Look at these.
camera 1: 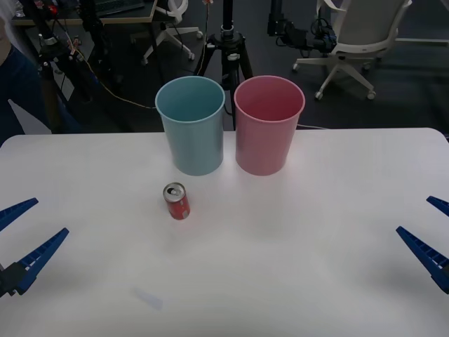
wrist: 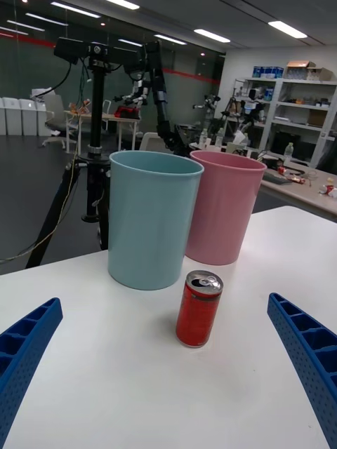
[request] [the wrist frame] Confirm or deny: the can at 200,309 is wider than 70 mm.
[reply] nope
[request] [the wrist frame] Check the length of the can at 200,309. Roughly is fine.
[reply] approx. 113 mm
